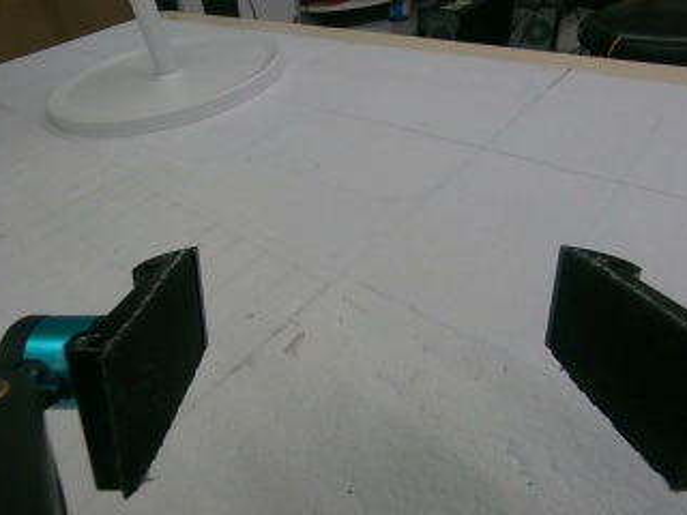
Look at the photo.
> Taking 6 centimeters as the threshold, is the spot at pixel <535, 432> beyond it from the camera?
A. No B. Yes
B
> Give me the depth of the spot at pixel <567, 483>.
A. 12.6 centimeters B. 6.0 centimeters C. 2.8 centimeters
A
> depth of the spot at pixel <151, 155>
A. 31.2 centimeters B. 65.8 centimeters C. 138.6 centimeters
A
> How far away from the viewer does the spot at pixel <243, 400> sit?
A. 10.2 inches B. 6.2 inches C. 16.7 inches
B
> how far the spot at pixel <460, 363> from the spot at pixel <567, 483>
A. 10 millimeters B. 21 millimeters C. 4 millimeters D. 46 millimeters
D
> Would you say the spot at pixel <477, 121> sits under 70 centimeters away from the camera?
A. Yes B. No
A
